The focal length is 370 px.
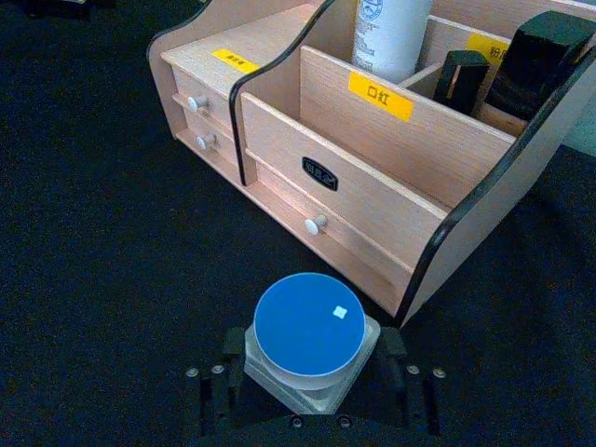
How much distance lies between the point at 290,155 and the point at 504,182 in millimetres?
126

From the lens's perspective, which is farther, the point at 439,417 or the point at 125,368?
the point at 125,368

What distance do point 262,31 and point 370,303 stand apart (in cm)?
25.8

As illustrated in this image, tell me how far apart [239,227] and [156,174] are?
0.336 ft

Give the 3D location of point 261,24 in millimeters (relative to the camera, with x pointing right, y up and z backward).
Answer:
(-32, 187, -343)

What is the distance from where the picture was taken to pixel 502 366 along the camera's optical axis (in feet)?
0.698

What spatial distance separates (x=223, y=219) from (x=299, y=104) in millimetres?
110

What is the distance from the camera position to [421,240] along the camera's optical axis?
0.618ft

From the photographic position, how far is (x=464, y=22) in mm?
275

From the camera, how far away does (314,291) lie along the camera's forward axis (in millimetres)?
158

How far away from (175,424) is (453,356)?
164 millimetres

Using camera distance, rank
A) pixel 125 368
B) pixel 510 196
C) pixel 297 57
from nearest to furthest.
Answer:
pixel 125 368 < pixel 510 196 < pixel 297 57

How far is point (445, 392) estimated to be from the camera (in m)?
0.127

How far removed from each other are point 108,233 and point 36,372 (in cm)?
10.6

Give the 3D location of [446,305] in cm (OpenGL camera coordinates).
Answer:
(9.9, -5.4, -23.9)

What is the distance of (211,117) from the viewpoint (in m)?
0.304

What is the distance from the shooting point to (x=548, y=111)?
17.3 centimetres

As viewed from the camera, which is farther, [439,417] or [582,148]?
[582,148]

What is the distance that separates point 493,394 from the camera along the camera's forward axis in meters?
0.203

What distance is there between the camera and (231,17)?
330 millimetres

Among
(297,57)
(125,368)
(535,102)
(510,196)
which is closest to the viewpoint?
(535,102)

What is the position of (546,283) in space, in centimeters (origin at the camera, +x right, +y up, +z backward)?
(17.1, -4.1, -24.7)

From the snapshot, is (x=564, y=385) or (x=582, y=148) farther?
(x=582, y=148)
